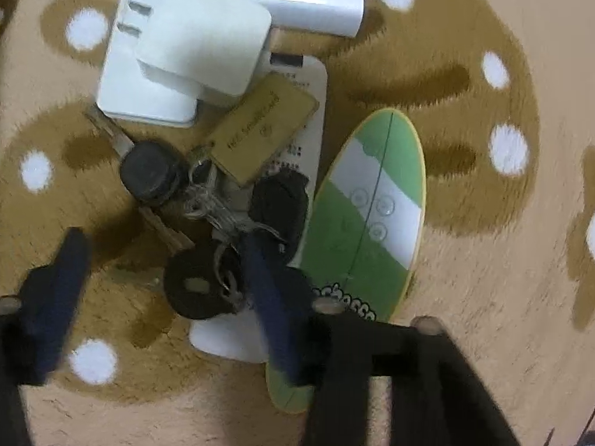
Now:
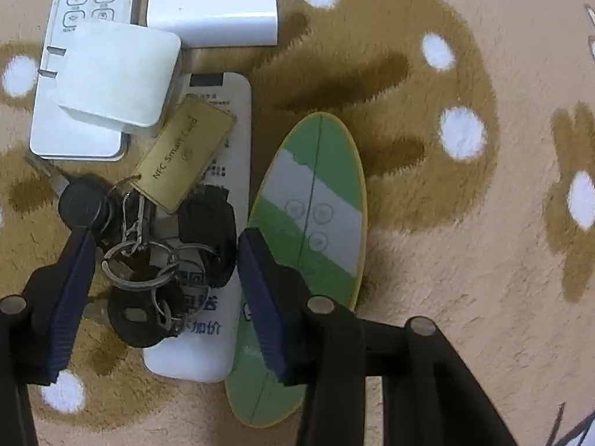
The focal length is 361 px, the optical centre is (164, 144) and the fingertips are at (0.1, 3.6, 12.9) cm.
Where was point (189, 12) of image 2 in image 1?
out of view
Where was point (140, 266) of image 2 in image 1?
[201, 239]
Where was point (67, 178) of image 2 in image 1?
[131, 139]
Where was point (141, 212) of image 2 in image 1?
[212, 182]
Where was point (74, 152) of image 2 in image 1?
[143, 113]
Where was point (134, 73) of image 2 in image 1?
[224, 40]
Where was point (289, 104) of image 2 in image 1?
[361, 96]
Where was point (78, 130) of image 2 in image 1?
[150, 91]
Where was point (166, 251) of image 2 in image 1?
[229, 226]
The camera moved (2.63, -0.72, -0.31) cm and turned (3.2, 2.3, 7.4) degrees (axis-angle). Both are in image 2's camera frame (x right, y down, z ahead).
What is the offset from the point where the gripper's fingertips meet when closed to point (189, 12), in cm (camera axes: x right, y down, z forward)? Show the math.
In image 1: out of view, so can't triangulate
Estimated depth ≈ 15.7 cm
Right of the camera ≈ 1.1 cm
Down from the camera ≈ -6.0 cm
From the fingertips = (right, down, depth) − fingertips = (1.1, -6.0, 15.7) − (0.1, 3.6, 12.9) = (1.0, -9.6, 2.8) cm
Between the fingers? no
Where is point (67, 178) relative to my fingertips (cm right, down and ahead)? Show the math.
In image 1: (131, 139)
Lens distortion: small
With the camera's turn undone = (131, 139) rotated by (-3.2, -2.3, -7.4) degrees = (117, 164)
Disparity in x = 117 − 67 = 50 px
Pixels from centre = 117 − 164 = -47 px
Depth = (focal length × move right − pixels from centre × move ahead) / disparity = (361 × 2.63 − (-47) × (-0.31)) / 50 = (949.43 − 14.57) / 50 = 934.86 / 50 = 18.7 cm
Right of the camera ≈ -5.2 cm
Down from the camera ≈ 1.8 cm
From the fingertips = (right, down, depth) − fingertips = (-5.2, 1.8, 18.7) − (0.1, 3.6, 12.9) = (-5.3, -1.8, 5.8) cm
Between the fingers? no
